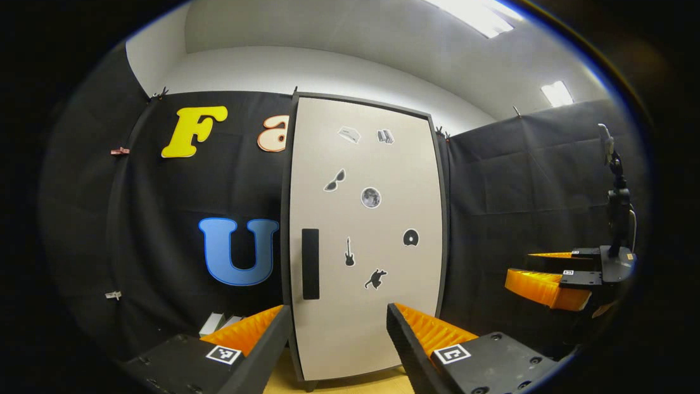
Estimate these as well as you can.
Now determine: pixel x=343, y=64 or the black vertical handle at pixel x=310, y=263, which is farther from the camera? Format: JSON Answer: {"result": "pixel x=343, y=64"}
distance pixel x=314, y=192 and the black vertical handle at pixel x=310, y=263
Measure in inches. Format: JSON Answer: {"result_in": 6.4}
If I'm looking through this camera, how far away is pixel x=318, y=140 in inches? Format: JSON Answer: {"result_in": 17.1}
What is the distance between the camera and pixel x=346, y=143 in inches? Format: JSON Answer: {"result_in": 17.7}
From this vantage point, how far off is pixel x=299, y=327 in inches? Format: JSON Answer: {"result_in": 12.8}
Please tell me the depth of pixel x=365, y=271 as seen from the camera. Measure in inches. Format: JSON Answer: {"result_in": 15.5}
